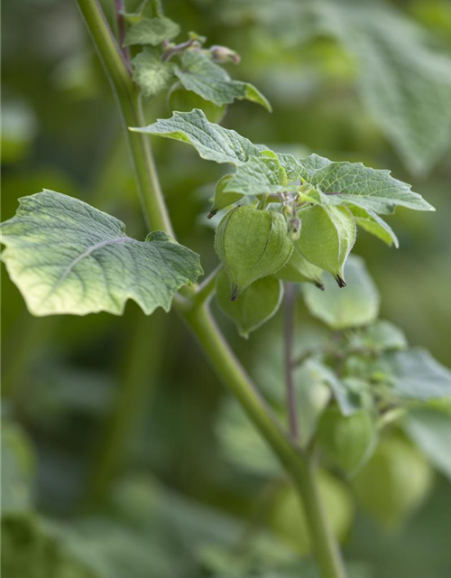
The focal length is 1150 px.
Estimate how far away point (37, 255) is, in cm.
38.7
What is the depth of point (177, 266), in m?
0.411
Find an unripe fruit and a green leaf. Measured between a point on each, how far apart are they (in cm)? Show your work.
Unripe fruit: at (252, 246), depth ~ 39.9 cm
Green leaf: at (360, 185), depth ~ 41.4 cm
Offset in the image plane ~ 4.5 cm
Depth offset = 41.4 - 39.9 = 1.5 cm
Total distance = sqrt(offset in the image plane**2 + depth offset**2) = sqrt(4.5**2 + 1.5**2) = 4.7 cm
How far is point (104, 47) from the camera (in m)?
0.449
